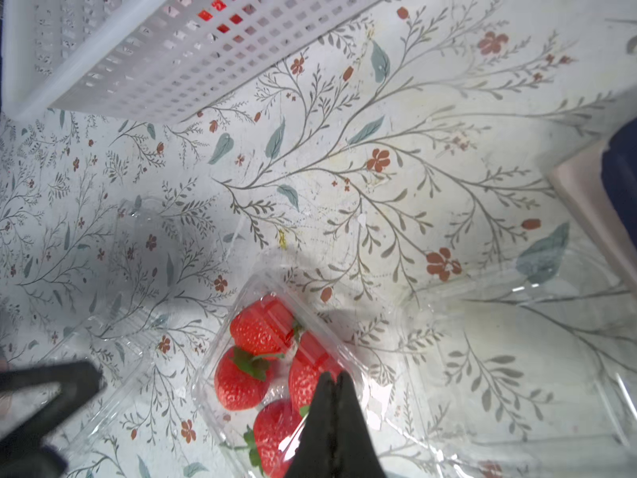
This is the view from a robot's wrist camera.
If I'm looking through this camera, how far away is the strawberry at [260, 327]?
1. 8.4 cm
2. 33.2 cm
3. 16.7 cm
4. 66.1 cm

3

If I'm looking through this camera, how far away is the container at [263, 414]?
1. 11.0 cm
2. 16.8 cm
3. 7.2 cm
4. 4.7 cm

2

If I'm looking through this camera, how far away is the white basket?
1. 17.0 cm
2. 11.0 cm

1

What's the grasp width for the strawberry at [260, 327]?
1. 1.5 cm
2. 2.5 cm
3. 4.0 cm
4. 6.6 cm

3

